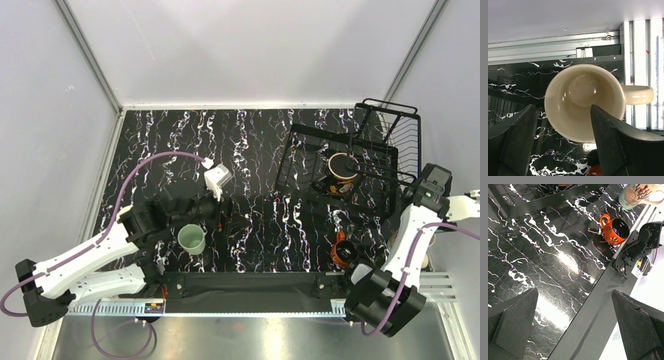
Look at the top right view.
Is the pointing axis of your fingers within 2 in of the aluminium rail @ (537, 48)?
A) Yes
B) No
B
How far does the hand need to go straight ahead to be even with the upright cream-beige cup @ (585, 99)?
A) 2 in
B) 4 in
B
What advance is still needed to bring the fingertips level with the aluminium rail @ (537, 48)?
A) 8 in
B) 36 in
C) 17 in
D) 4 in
A
